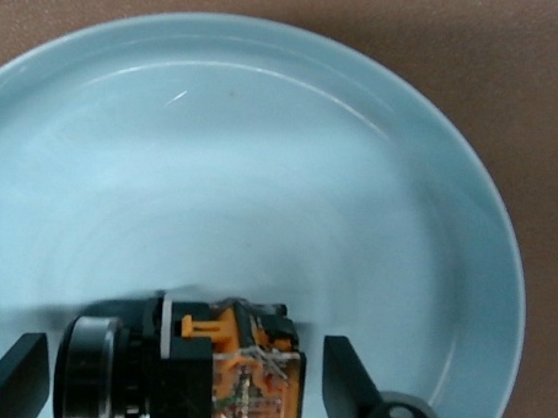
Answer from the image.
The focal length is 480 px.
> The pale blue dish near (187, 164) sideways from the fingers: how far? Tell me briefly.
Probably 0.002 m to the right.
> Is the gripper currently to the right of the orange switch near (225, 386), so that it must move left?
no
> To center the gripper's aim on the pale blue dish near (187, 164), which vertical direction in the camera picture? Tell me briefly.
Shift up, then it points at the pale blue dish near (187, 164).
